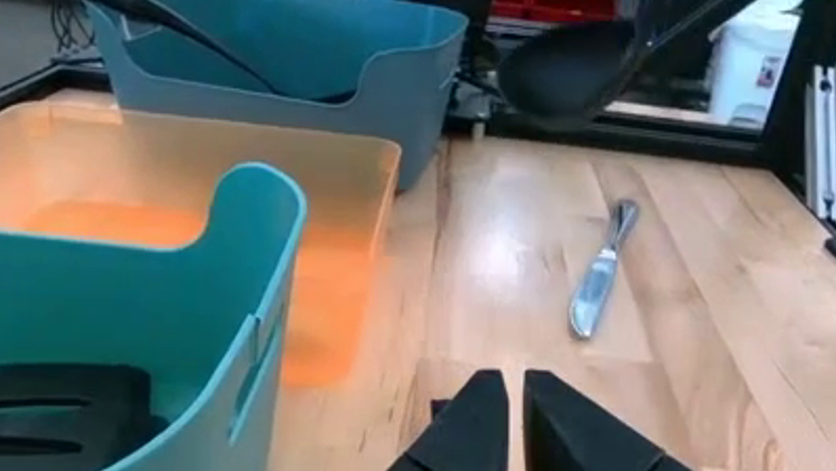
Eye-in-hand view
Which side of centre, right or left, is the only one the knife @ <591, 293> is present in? Right
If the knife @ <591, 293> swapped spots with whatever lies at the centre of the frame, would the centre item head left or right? Right
